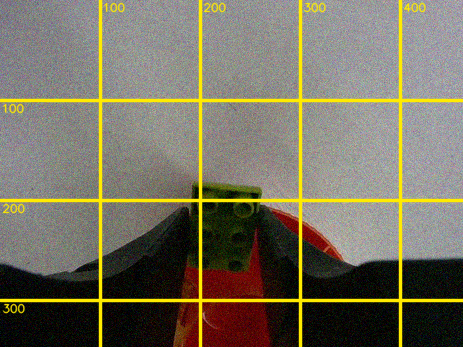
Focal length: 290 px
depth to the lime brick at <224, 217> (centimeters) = 12.9
